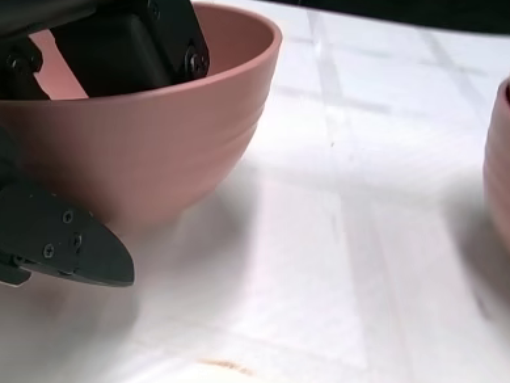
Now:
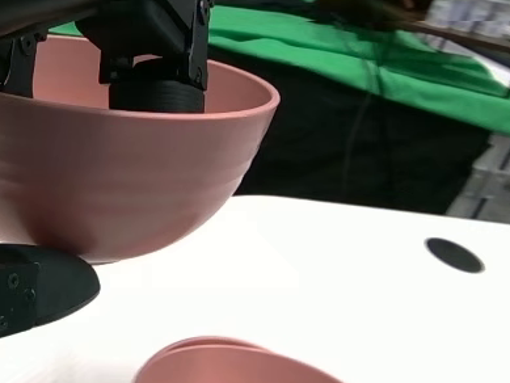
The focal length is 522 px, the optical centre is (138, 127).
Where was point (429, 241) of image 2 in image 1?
out of view
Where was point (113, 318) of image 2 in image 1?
[394, 108]
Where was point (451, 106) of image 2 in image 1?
out of view
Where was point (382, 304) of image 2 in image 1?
out of view
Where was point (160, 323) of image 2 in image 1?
[460, 123]
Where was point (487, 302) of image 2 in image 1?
out of view
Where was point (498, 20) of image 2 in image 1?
out of view
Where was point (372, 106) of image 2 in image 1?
out of view
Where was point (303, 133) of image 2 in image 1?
out of view
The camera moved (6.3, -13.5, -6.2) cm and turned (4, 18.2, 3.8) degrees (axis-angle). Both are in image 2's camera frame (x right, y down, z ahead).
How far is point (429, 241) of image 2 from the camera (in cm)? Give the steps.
Match in image 1: out of view, so can't triangulate
Estimated depth ~ 58.5 cm
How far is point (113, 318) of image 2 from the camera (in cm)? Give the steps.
Match in image 1: (394, 108)
Lens distortion: small
Corrected for the turn = (394, 108) rotated by (-4, -18.2, -3.8) degrees = (210, 135)
Disparity in y = 135 - 318 = -183 px
Pixels from centre = 135 - 127 = 8 px
Depth = (focal length * move down - pixels from centre * move ahead) / disparity = (522 * (-13.5) - 8 * (-6.2)) / (-183) = (-7047 - (-49.6)) / (-183) = -6997.4 / (-183) = 38.2 cm
